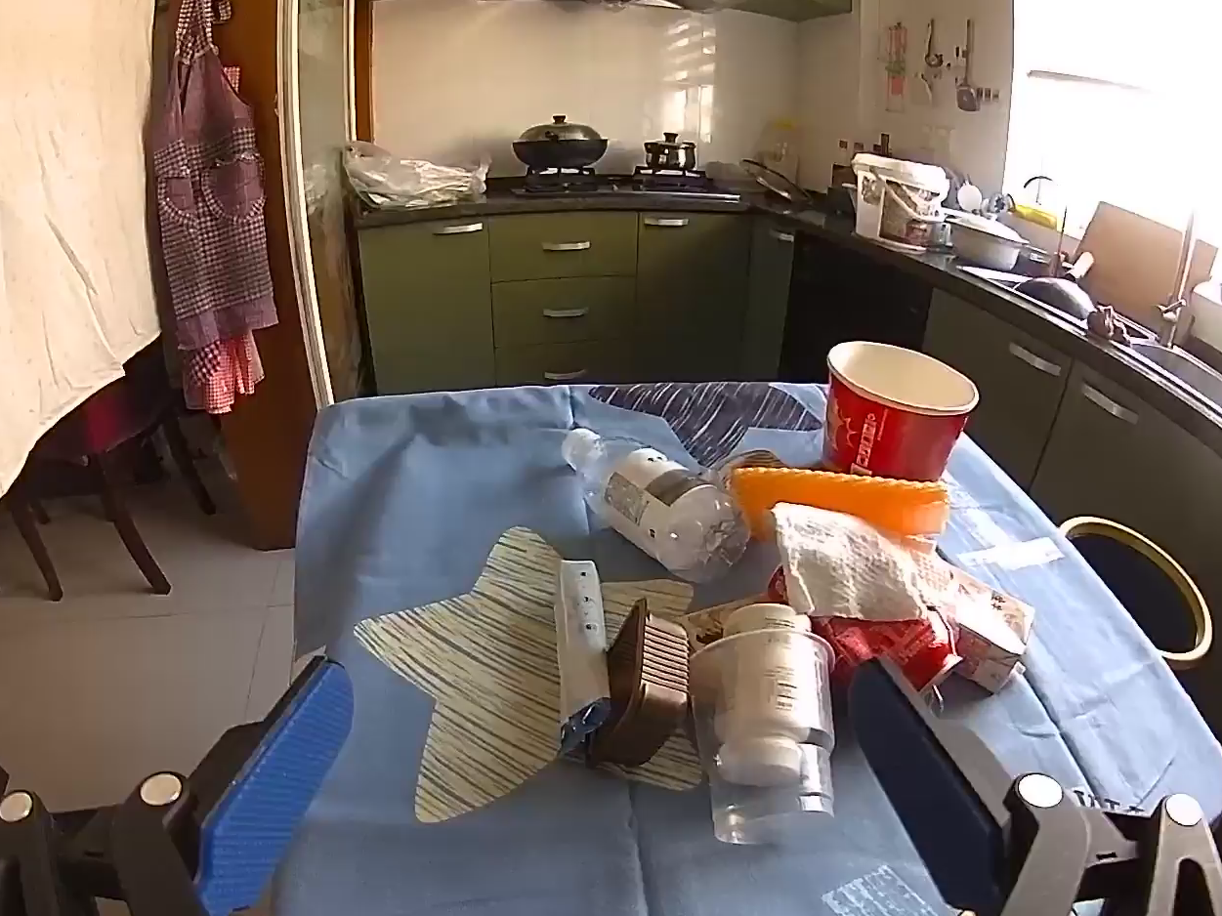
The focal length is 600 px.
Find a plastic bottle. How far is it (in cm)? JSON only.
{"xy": [662, 507], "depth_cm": 37.8}
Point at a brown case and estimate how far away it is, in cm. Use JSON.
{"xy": [644, 687], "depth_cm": 24.5}
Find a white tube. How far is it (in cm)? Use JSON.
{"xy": [581, 639], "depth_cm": 31.2}
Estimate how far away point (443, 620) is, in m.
0.360
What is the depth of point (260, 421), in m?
1.290
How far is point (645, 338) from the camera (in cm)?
198.8
